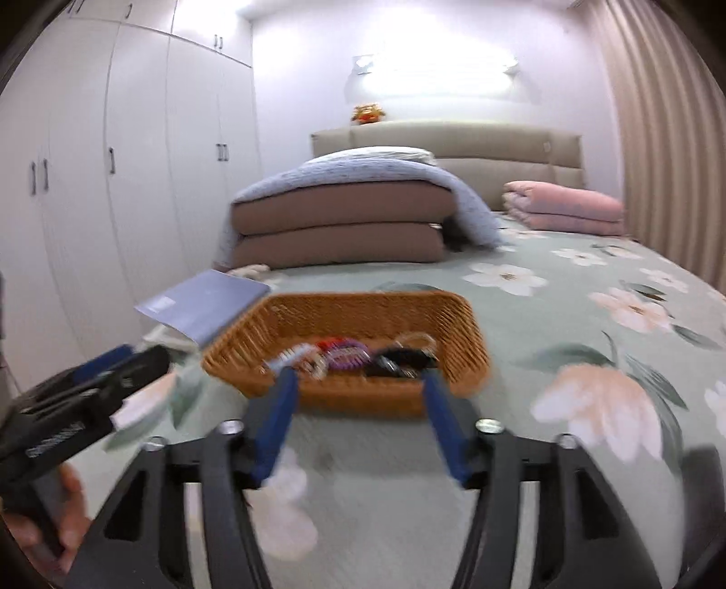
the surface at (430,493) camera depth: 6.9 in
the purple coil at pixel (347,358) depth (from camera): 11.9 in
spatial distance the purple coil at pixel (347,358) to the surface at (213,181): 65.6 in
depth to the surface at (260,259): 29.9 in
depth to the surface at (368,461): 8.3 in
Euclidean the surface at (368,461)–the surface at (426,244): 22.9 in
